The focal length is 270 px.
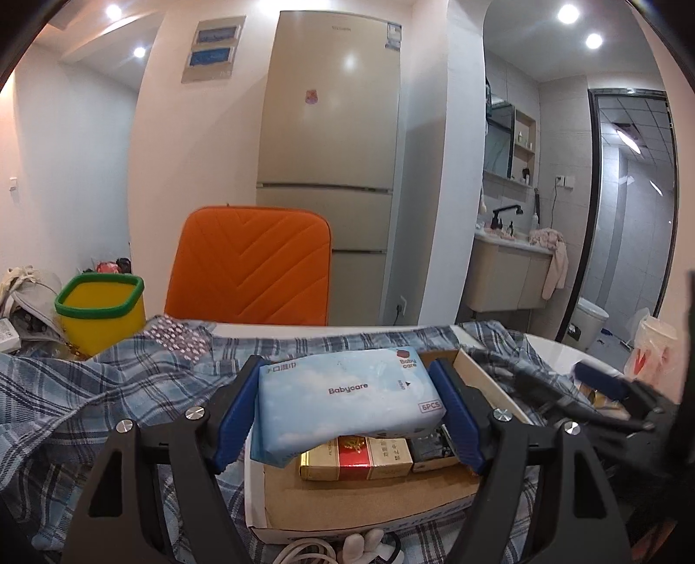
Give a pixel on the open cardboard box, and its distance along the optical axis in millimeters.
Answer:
[369, 508], 154 millimeters

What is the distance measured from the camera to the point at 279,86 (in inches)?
29.87

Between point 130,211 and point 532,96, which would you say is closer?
point 130,211

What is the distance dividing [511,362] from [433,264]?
974 millimetres

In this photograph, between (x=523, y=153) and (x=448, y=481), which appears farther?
(x=523, y=153)

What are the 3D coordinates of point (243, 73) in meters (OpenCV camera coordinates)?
(-0.588, -1.238, 1.061)

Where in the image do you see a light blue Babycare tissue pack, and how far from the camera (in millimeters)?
[348,401], 95 millimeters

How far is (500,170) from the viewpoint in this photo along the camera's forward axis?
1546 mm

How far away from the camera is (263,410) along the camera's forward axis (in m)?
0.09

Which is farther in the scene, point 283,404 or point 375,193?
point 375,193

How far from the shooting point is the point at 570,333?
161.7cm

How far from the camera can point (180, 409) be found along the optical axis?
19.9 cm

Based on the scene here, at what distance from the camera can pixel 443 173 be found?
1.08 meters

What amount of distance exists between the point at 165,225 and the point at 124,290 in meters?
1.31

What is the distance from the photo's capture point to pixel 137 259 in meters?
1.32

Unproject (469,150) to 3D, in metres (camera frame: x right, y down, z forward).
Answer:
(0.591, -0.668, 1.055)

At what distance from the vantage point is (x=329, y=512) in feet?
0.49

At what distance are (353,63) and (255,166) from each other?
0.78m

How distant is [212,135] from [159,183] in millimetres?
422
